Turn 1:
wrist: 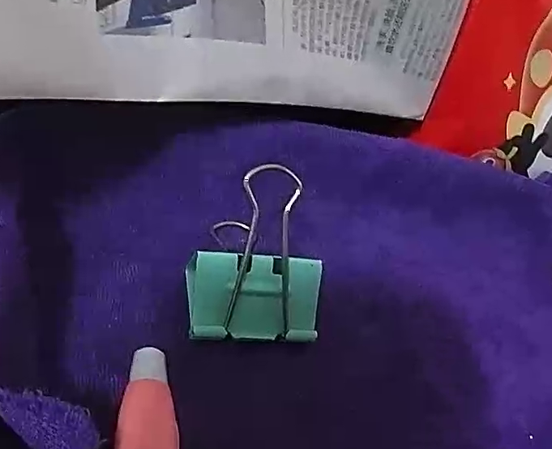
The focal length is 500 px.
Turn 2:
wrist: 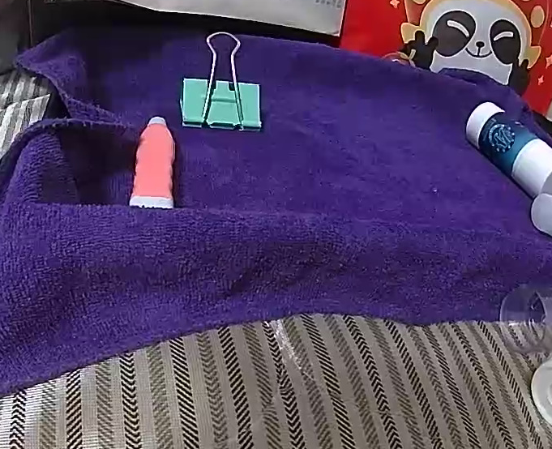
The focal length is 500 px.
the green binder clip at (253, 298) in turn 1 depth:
15.2 centimetres
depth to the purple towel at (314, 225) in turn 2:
15.2 centimetres
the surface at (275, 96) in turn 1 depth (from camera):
17.9 centimetres
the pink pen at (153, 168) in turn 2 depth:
19.7 centimetres
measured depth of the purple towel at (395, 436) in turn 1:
14.8 centimetres
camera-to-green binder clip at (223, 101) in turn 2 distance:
26.2 centimetres
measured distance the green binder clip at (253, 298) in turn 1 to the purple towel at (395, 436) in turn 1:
6.4 centimetres
